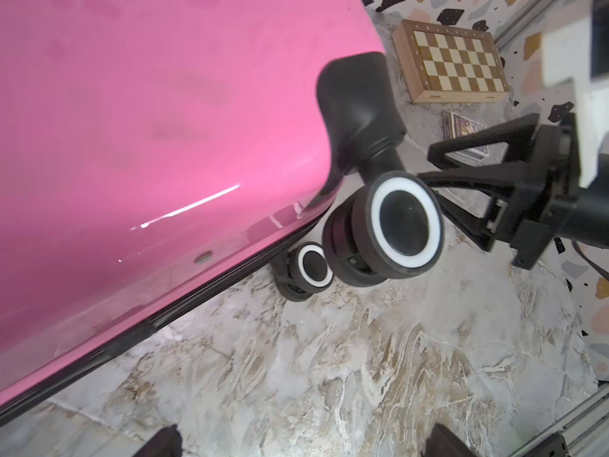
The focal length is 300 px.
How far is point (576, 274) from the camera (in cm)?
61.8
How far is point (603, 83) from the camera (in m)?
0.147
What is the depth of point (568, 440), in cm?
51.7
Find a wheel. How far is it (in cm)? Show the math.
Pixel: (396, 219)
Opposite edges: (382, 175), (410, 276)
Size in pixels = sqrt((410 - 382)**2 + (276 - 175)**2) = 105 px
Real size ~ 5.3 cm
Depth = focal length * real size / size in pixels = 300 * 5.3 / 105 = 15.1 cm
